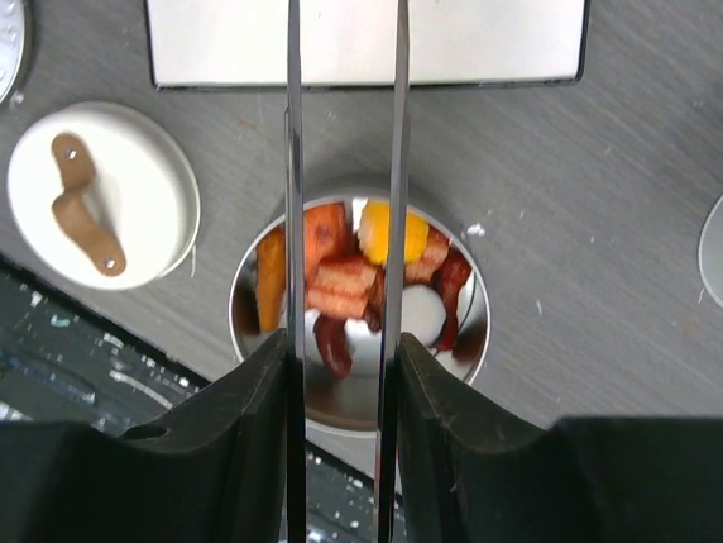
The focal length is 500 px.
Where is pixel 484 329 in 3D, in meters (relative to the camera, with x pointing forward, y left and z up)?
(0.257, -0.063, -0.030)

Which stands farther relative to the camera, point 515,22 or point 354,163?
point 354,163

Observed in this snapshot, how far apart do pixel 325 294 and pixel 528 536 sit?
233mm

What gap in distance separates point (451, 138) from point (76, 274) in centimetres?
23.5

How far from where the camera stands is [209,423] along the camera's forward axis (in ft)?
0.255

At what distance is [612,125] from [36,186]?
1.050ft

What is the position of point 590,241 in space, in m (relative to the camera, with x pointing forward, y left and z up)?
(0.293, -0.135, 0.018)

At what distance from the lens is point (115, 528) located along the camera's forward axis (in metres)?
0.039

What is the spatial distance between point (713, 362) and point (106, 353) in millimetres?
403

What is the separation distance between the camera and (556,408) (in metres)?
0.336

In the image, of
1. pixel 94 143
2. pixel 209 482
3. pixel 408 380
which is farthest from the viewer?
pixel 94 143

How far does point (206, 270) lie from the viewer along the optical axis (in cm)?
31.4

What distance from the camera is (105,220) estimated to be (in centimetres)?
27.9

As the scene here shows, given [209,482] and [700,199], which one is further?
[700,199]

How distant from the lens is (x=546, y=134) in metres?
0.274

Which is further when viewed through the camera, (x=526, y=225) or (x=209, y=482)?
(x=526, y=225)

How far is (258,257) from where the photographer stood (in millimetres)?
268

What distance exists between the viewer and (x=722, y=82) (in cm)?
26.0

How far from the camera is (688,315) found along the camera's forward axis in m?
0.307

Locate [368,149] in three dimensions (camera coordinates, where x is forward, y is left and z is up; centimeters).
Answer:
(28.2, -0.4, 6.8)

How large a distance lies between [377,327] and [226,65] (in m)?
0.160

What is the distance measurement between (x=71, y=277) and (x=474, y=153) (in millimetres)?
250

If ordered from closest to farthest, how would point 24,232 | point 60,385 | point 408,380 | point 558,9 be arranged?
point 408,380 < point 558,9 < point 24,232 < point 60,385
